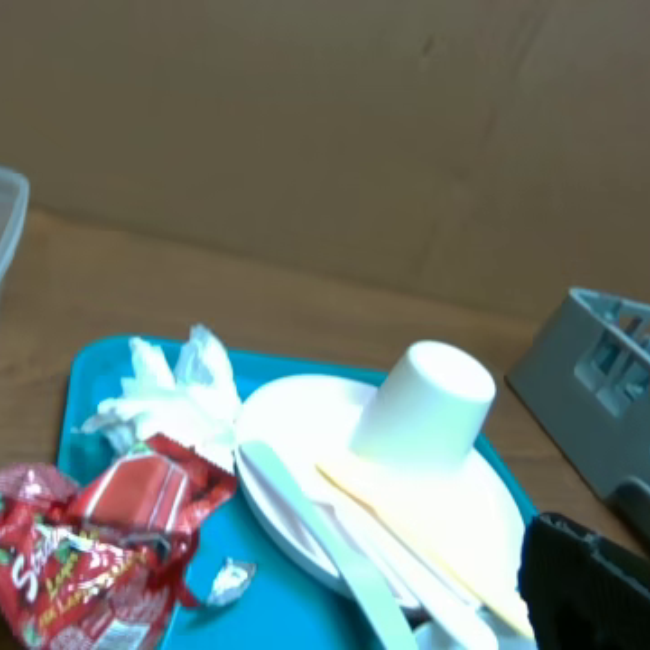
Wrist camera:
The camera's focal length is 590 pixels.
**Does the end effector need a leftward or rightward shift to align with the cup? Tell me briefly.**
Looks like right.

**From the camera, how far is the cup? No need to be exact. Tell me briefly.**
The cup sits about 349 millimeters away.

